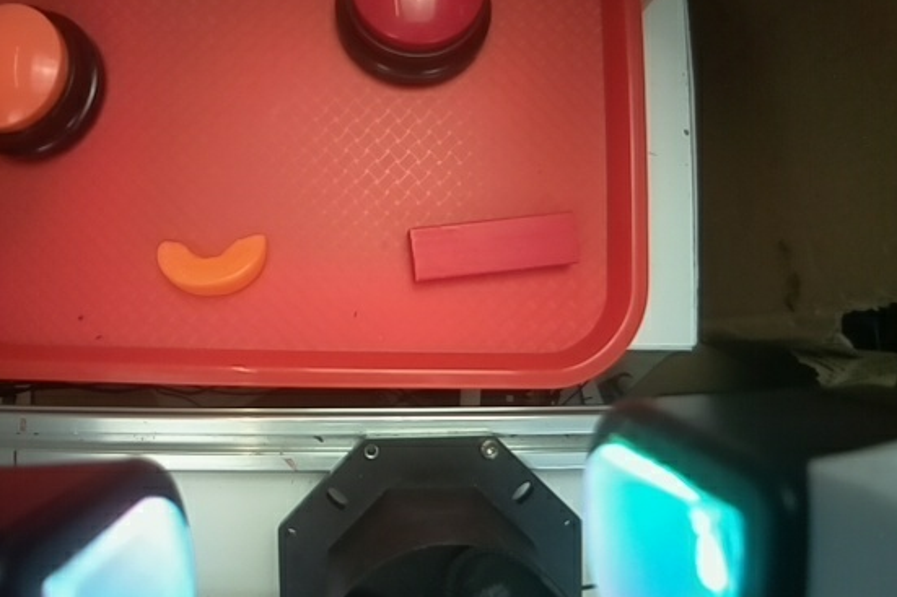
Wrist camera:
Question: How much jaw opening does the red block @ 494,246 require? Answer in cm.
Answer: 2.8 cm.

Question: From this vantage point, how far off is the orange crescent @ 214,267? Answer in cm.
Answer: 28.4 cm.

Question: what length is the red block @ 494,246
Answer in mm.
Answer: 90 mm.

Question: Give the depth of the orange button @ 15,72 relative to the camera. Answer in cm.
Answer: 26.1 cm.

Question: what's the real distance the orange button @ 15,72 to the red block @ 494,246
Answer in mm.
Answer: 265 mm.

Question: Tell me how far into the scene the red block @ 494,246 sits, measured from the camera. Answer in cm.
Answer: 28.6 cm.

